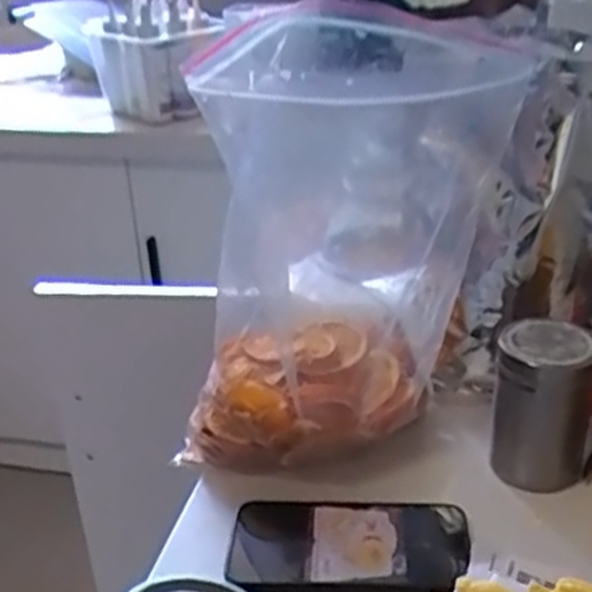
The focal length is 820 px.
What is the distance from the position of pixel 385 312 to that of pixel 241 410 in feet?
0.454

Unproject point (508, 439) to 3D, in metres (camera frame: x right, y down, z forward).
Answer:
(0.146, 0.099, 0.558)

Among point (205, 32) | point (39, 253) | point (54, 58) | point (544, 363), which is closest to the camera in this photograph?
point (544, 363)

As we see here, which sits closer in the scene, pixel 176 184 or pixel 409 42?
pixel 409 42

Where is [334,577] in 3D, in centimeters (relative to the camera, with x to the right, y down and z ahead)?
(2.3, 16.9, 48.4)

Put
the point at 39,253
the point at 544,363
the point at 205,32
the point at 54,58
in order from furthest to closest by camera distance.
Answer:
the point at 54,58 > the point at 39,253 > the point at 205,32 > the point at 544,363

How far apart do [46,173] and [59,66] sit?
359mm

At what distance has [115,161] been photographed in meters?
1.426

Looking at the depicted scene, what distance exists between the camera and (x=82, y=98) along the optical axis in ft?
5.462

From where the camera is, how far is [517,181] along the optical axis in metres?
0.569

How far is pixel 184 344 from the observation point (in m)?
1.430

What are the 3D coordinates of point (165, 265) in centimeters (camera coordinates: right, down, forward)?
(-23.0, -5.3, 145.3)

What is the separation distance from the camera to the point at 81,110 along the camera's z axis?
66.14 inches

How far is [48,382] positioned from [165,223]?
41.0 centimetres

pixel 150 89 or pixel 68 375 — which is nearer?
pixel 150 89

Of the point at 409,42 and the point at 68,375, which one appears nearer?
the point at 409,42

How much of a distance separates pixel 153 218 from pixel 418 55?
954 millimetres

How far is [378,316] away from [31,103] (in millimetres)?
1290

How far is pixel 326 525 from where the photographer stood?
0.528 meters

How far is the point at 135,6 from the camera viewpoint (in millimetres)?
1362

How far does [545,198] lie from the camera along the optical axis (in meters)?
0.560

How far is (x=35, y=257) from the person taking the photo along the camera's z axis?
4.961 ft

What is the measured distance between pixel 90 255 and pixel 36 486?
57.6 centimetres
